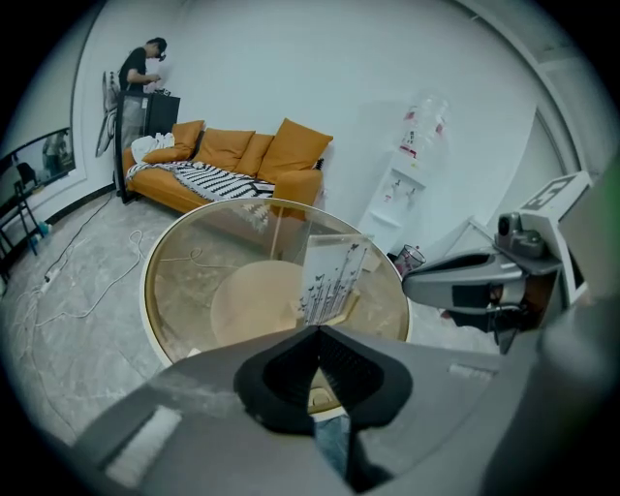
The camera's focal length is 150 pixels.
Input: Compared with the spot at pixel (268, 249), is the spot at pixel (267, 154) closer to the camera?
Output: no
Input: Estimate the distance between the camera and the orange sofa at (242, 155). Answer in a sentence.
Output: The orange sofa at (242, 155) appears at a camera distance of 877 mm.
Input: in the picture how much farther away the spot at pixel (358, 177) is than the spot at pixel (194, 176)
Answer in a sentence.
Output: Taking the spot at pixel (194, 176) as the reference, the spot at pixel (358, 177) is farther away by 310 mm.
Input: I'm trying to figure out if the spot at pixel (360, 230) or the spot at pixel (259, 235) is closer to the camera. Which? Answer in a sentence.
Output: Depth-wise, of the spot at pixel (360, 230) and the spot at pixel (259, 235), the nearer is the spot at pixel (259, 235).
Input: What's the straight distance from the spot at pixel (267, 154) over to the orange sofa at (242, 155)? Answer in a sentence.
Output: The real-world distance between the spot at pixel (267, 154) and the orange sofa at (242, 155) is approximately 194 mm.
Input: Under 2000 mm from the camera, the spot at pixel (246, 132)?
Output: yes
